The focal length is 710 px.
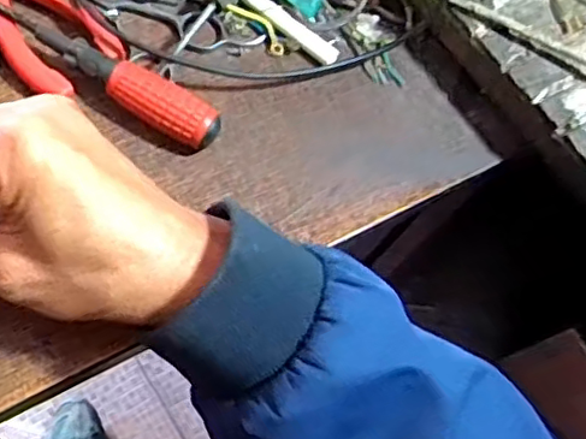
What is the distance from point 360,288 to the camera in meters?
0.289

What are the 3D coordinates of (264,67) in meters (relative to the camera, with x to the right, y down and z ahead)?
(-0.018, -0.081, 0.386)

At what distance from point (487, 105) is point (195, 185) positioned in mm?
155

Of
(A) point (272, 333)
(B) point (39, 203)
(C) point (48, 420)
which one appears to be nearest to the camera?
(B) point (39, 203)

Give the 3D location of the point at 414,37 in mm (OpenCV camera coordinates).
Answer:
(62, -98, 411)

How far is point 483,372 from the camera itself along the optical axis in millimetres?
324

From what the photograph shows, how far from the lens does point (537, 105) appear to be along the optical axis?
373 mm

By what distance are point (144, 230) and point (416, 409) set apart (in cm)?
12.3

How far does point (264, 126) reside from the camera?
1.208 feet

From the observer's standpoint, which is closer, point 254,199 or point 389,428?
point 389,428

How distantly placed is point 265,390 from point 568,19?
0.832ft

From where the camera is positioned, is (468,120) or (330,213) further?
(468,120)

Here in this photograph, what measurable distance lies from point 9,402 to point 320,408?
130 millimetres

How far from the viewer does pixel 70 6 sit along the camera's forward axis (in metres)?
0.357

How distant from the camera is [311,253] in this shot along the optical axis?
30.4 cm

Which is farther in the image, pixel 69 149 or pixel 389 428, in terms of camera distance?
pixel 389 428

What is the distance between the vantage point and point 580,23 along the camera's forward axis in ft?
1.296

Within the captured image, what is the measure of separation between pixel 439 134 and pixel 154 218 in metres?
0.185

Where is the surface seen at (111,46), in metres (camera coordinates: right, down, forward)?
(-0.093, -0.089, 0.355)

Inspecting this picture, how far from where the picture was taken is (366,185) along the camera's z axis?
0.370 meters

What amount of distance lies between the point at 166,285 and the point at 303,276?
5.5cm

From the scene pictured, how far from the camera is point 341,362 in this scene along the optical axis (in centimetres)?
26.7

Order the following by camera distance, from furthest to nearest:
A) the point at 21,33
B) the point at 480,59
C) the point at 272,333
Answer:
1. the point at 480,59
2. the point at 21,33
3. the point at 272,333
